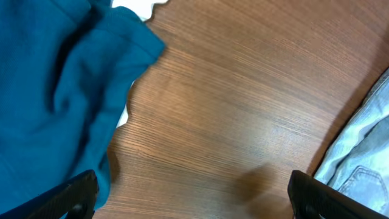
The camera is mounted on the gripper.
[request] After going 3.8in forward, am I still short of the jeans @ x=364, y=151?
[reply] yep
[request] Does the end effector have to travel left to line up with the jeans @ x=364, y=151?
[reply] nope
